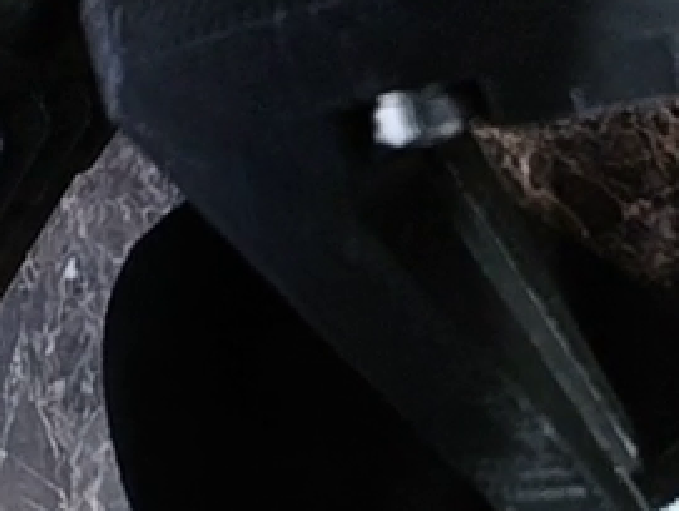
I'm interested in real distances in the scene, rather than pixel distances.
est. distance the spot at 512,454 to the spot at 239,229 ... 2.8 centimetres
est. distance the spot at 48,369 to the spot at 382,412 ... 7.0 centimetres
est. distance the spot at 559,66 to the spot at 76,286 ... 13.1 centimetres
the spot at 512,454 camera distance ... 6.5 centimetres
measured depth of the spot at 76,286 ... 16.0 centimetres
